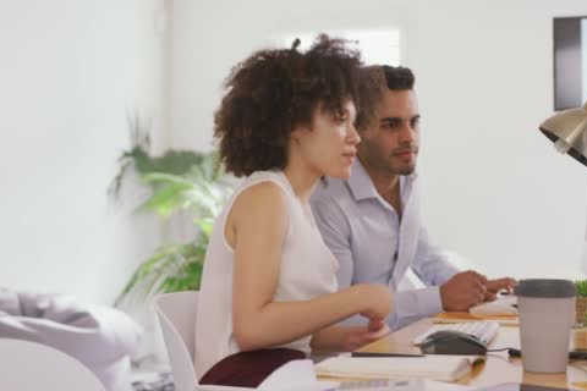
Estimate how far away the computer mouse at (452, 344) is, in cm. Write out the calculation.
Endpoints: (418, 344), (486, 345)
True span ~ 11.0 cm
Span in pixels = sqrt((486 - 418)**2 + (345 - 344)**2) = 68 px
Focal length ~ 1560 px
Depth = focal length * true span / span in pixels = 1560 * 11.0 / 68 = 252.4 cm
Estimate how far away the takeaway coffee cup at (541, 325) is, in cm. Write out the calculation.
Endpoints: (545, 278), (545, 373)
True span ~ 13.8 cm
Span in pixels = 373 - 278 = 95 px
Depth = focal length * true span / span in pixels = 1560 * 13.8 / 95 = 226.6 cm
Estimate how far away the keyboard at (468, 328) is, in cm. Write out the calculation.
Endpoints: (417, 336), (495, 336)
True span ~ 13.9 cm
Span in pixels = 495 - 417 = 78 px
Depth = focal length * true span / span in pixels = 1560 * 13.9 / 78 = 278.0 cm
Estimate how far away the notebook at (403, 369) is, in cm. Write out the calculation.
Endpoints: (315, 368), (471, 368)
True span ~ 22.8 cm
Span in pixels = 471 - 315 = 156 px
Depth = focal length * true span / span in pixels = 1560 * 22.8 / 156 = 228.0 cm
